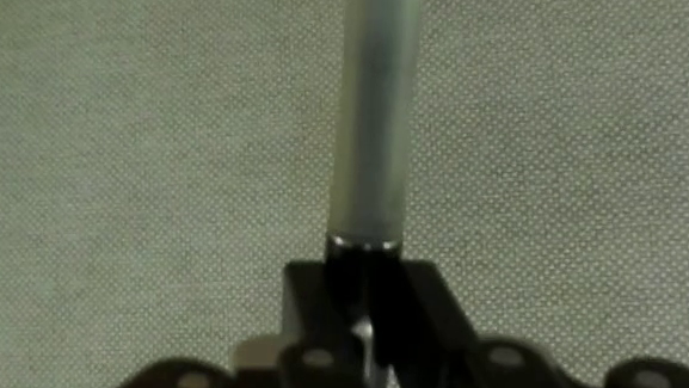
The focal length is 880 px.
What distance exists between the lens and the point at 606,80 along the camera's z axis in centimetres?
35.0

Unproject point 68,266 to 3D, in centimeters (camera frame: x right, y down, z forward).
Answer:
(-11.8, 3.1, 36.2)

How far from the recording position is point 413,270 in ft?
0.54

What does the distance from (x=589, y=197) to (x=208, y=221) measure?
14.6 centimetres

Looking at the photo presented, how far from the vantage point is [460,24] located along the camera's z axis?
1.183 feet

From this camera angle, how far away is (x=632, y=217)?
33.9 centimetres

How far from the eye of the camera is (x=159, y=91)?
14.60 inches

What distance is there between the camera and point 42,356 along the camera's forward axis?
0.36 metres

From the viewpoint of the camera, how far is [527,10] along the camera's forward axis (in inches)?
14.10

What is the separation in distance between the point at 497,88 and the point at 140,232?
0.15m

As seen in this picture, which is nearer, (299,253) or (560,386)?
(560,386)

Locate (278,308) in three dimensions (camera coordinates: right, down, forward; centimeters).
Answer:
(-2.6, 4.6, 34.7)

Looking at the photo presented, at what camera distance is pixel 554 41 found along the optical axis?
354 mm

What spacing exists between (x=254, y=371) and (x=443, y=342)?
0.097ft

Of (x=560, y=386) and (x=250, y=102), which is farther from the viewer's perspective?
(x=250, y=102)

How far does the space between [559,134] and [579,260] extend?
1.90 inches

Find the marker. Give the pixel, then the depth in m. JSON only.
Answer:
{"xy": [377, 93], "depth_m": 0.154}

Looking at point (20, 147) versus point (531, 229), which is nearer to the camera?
point (531, 229)
